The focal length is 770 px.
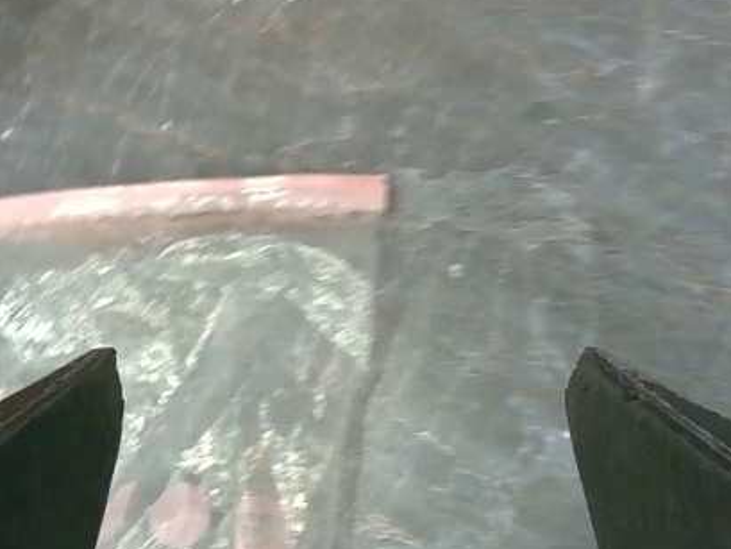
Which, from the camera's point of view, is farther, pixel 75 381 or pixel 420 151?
pixel 420 151

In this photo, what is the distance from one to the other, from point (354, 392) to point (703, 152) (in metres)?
0.169

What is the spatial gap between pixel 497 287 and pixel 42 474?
232mm

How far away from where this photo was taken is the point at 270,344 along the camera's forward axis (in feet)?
1.125

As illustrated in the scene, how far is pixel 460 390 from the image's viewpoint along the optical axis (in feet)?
1.023

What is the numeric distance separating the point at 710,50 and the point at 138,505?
1.021 feet

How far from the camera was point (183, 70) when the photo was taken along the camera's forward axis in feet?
1.295

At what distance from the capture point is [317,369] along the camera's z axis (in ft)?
1.093

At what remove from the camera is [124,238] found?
0.381 metres

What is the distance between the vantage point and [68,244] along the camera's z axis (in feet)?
1.284

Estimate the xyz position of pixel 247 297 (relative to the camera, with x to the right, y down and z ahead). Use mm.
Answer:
(-54, 11, 352)

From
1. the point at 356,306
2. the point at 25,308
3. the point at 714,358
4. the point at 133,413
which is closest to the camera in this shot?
the point at 714,358

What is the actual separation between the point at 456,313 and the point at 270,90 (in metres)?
0.145

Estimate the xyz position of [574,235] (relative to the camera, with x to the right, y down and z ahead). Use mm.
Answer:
(84, -16, 312)

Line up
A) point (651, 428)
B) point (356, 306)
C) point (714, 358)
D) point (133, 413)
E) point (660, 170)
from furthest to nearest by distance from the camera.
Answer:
point (133, 413) > point (356, 306) > point (660, 170) > point (714, 358) > point (651, 428)

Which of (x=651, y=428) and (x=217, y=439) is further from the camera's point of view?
(x=217, y=439)

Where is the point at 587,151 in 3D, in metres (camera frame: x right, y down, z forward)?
(0.091, -0.050, 0.318)

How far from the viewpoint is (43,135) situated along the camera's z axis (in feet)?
1.361

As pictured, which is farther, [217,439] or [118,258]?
[118,258]

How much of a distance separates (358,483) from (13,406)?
8.70 inches

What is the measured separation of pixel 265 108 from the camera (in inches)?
14.69

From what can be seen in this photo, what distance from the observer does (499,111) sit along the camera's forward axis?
334 mm

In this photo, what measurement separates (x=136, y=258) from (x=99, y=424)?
25.4 centimetres
